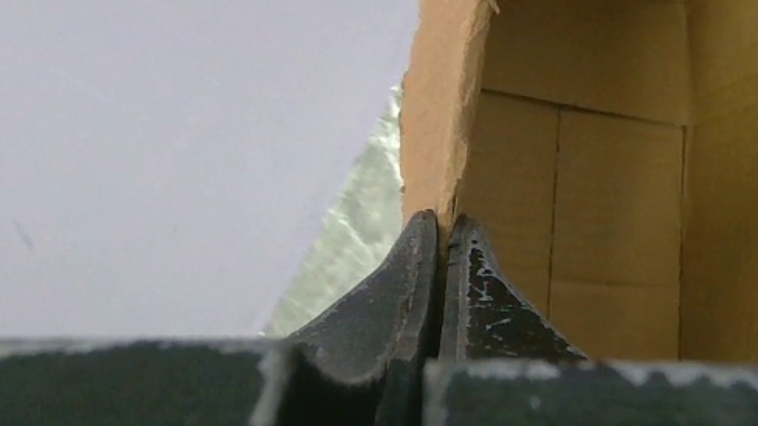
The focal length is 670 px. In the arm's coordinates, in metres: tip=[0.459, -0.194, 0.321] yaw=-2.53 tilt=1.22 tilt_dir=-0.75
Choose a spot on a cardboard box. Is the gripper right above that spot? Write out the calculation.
Cardboard box: pixel (693, 113)
Where the gripper would land: (659, 287)
Error right in the image ≈ 0.021 m
Error up in the image ≈ 0.077 m
Image right, in the arm's axes = (cos(yaw), sin(yaw)) = (cos(-2.53), sin(-2.53)) = (-0.819, -0.574)
Image up, in the arm's axes = (-sin(yaw), cos(yaw)) = (0.574, -0.819)
Move = error right * image right + error up * image up = 0.021 * (-0.819, -0.574) + 0.077 * (0.574, -0.819) = (0.027, -0.075) m
New position = tip + move = (0.459, -0.194) + (0.027, -0.075) = (0.486, -0.269) m
Distance to move = sqrt(0.027^2 + (-0.075)^2) = 0.080 m
Lined up (within 0.02 m)? 0.080 >= 0.02, so no
